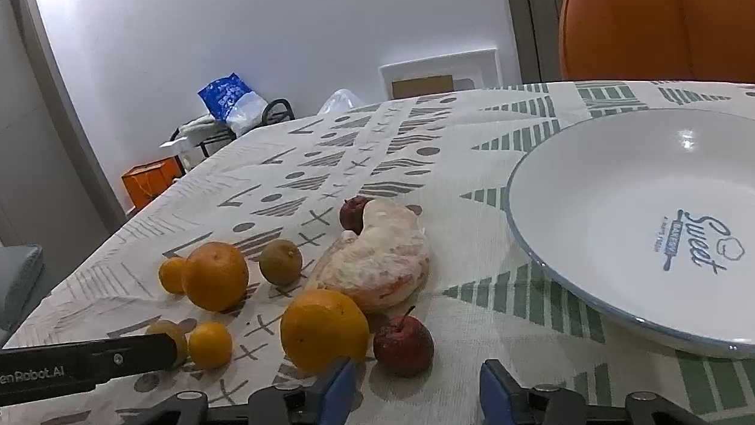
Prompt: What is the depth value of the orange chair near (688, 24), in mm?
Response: 575 millimeters

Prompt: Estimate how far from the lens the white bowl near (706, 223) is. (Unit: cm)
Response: 21.1 centimeters

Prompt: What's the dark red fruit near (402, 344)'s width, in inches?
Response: 1.0 inches

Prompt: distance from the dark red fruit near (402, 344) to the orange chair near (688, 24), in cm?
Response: 73.9 centimeters

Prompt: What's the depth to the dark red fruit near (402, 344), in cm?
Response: 18.1 centimeters

